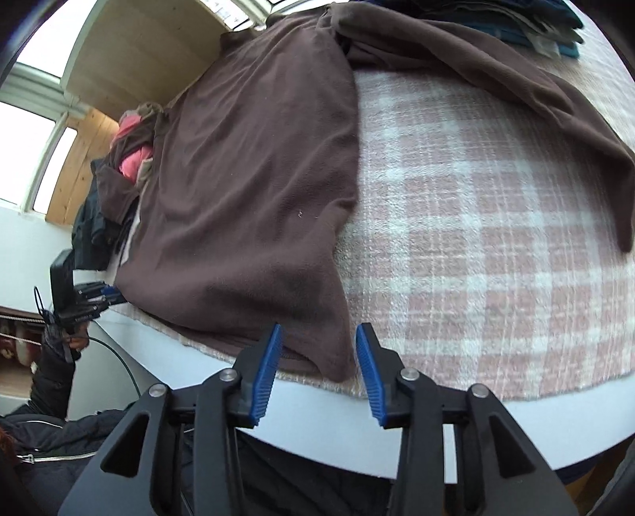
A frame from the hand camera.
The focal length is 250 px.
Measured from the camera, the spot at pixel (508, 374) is 10.8 cm away.
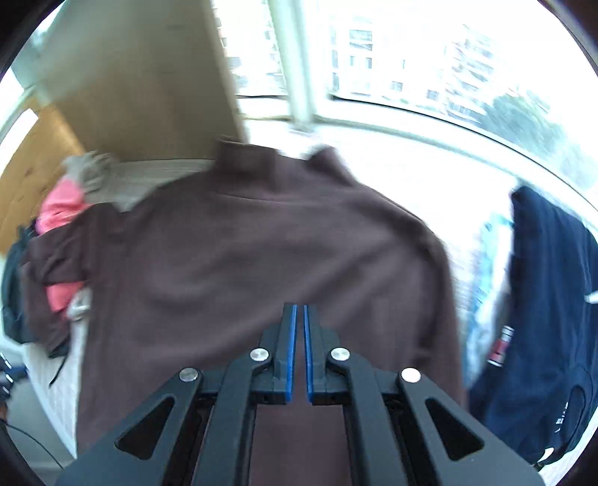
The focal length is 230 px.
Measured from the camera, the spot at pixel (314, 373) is 6.9 cm away.
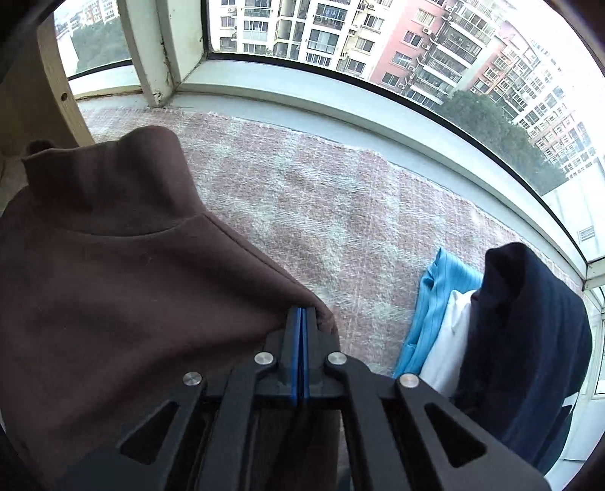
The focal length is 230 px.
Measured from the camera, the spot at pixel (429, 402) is 5.3 cm away.
